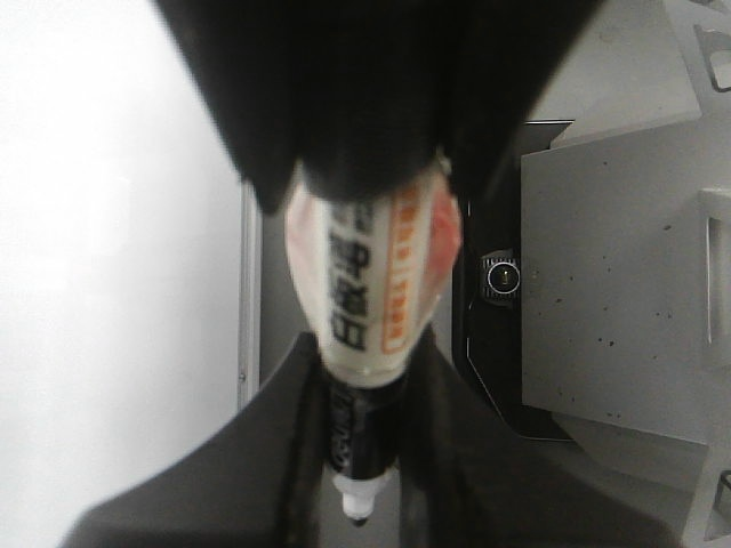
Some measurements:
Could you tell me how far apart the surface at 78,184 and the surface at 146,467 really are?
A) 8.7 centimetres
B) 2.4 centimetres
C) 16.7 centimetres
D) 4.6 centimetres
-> C
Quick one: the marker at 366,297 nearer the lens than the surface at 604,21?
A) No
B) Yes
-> B
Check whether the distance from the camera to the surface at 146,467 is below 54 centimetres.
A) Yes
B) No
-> A
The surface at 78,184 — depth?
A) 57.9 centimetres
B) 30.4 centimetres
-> B
